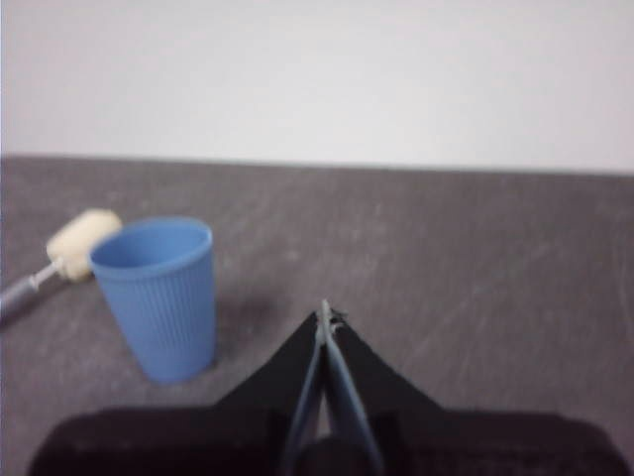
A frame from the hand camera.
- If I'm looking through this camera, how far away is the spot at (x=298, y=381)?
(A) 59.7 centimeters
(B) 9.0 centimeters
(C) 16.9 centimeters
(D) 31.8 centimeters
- B
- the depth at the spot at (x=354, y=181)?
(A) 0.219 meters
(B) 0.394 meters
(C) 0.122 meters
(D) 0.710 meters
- D
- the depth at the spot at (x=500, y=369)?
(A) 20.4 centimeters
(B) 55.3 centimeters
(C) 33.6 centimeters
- C
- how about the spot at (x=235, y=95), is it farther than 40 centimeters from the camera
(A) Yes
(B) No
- A
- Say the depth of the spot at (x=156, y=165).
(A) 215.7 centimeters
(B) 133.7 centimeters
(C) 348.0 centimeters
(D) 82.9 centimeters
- D
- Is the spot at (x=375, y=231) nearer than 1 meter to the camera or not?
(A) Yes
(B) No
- A
